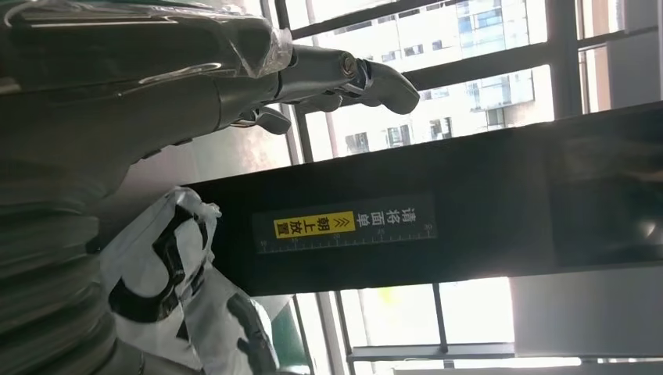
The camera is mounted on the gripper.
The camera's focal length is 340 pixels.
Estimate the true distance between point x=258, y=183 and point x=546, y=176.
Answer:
30.3 cm.
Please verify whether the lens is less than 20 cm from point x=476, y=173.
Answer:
No.
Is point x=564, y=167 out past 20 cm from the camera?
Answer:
Yes.
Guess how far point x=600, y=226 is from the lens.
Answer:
32.0 cm.
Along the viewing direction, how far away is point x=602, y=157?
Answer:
31.2 cm.
